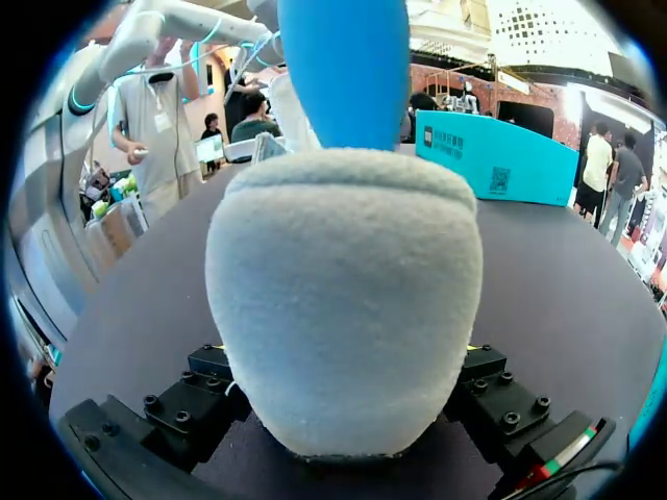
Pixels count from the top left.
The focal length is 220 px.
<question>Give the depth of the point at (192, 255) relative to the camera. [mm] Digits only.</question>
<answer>225</answer>
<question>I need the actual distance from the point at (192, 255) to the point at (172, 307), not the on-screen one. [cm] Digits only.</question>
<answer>8.9</answer>
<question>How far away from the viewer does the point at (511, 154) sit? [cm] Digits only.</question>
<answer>25.8</answer>
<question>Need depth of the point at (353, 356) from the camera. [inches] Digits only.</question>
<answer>1.7</answer>
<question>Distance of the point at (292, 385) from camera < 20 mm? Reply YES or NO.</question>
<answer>NO</answer>
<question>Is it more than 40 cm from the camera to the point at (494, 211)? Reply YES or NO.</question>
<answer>NO</answer>
